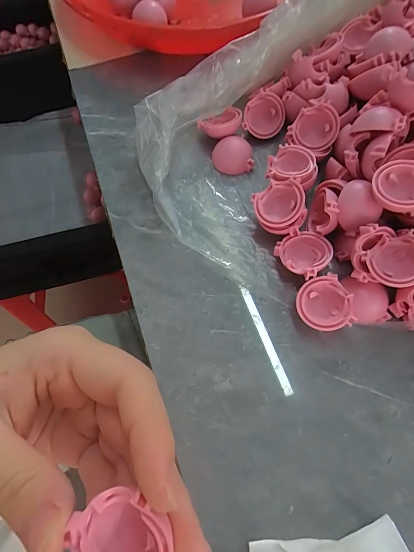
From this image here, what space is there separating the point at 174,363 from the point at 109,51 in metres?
0.274

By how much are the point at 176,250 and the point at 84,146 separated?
1.629ft

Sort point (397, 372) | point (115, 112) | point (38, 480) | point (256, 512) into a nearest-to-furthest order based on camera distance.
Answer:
point (38, 480) → point (256, 512) → point (397, 372) → point (115, 112)

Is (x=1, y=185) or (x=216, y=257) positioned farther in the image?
(x=1, y=185)

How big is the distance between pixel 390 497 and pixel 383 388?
49mm

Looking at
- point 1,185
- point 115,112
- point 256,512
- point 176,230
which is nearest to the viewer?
point 256,512

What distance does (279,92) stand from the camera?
9.30 inches

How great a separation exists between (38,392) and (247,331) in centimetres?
10.8

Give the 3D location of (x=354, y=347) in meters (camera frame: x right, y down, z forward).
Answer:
(0.082, 0.040, 0.182)

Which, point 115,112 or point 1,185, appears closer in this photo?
point 115,112

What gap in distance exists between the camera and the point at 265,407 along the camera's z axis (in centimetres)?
17.1

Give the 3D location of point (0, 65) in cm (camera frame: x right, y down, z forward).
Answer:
(-33.7, -34.3, 53.3)

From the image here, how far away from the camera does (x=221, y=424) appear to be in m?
0.169

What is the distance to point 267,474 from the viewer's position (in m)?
0.159

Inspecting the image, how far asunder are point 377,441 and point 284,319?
0.075m

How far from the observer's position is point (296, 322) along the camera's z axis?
0.619 ft

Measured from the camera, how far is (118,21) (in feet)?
0.832

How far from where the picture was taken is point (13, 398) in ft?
0.408

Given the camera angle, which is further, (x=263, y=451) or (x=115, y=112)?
(x=115, y=112)

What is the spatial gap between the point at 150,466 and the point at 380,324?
0.151 m

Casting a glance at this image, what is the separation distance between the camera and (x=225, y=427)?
168 millimetres

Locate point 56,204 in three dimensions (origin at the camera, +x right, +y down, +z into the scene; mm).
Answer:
(-262, -124, 570)

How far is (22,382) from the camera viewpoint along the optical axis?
0.410 ft
